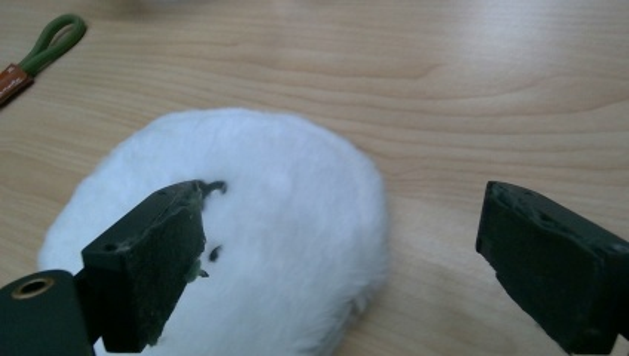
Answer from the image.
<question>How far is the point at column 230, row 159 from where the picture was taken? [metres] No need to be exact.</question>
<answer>0.15m.</answer>
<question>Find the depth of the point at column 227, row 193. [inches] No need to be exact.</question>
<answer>6in.</answer>
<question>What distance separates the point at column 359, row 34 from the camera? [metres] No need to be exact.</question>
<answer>0.20m.</answer>
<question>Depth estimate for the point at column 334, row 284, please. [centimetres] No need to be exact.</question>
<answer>12cm.</answer>
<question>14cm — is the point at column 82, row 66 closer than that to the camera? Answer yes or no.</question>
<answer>No.</answer>
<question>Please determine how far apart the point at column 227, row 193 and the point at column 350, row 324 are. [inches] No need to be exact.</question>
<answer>3in.</answer>
